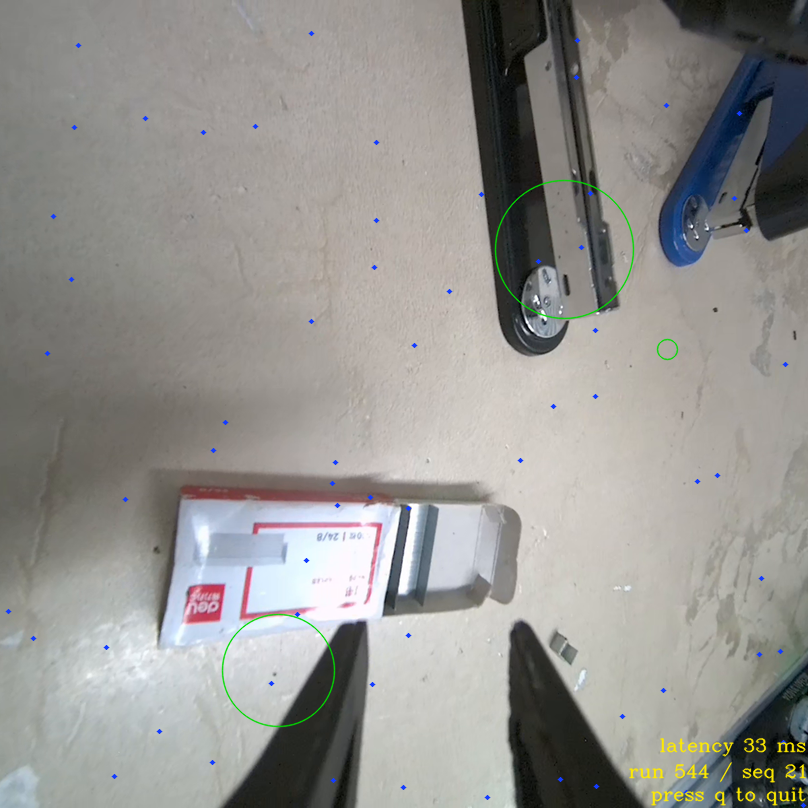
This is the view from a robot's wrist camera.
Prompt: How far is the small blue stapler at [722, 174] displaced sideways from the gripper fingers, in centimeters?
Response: 16.2cm right.

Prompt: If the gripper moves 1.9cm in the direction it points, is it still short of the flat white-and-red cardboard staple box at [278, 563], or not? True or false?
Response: True.

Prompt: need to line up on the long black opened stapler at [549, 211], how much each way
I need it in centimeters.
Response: 4.7cm right; 6.7cm up.

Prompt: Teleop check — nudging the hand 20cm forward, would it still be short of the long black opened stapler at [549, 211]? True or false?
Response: False.

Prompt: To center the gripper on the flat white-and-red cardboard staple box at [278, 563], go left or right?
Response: Left.

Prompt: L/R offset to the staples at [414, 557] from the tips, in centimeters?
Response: 0.6cm left.

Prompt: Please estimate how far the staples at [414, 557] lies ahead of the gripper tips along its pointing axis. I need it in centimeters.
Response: Approx. 6.7cm.

